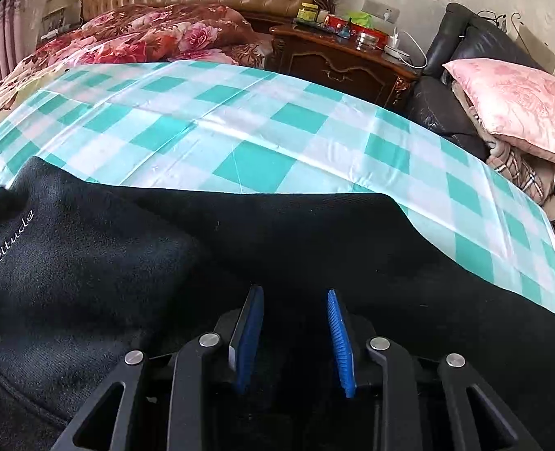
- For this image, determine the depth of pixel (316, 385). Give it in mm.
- about 100 millimetres
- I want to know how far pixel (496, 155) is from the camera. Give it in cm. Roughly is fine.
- about 41 centimetres
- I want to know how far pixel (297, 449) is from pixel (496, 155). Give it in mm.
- about 670 millimetres
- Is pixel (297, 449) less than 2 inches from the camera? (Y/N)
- N
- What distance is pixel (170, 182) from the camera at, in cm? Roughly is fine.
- about 19 centimetres
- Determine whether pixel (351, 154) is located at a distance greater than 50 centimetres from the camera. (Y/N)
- N
